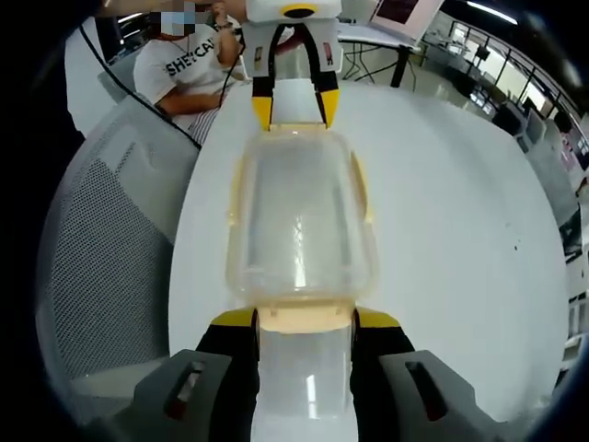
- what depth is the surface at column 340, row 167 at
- About 22.1 cm.
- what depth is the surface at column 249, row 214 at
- About 20.3 cm.
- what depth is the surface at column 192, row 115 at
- About 55.3 cm.
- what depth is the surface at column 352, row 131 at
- About 31.2 cm.
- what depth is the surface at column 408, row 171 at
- About 27.3 cm.
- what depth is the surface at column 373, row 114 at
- About 34.2 cm.
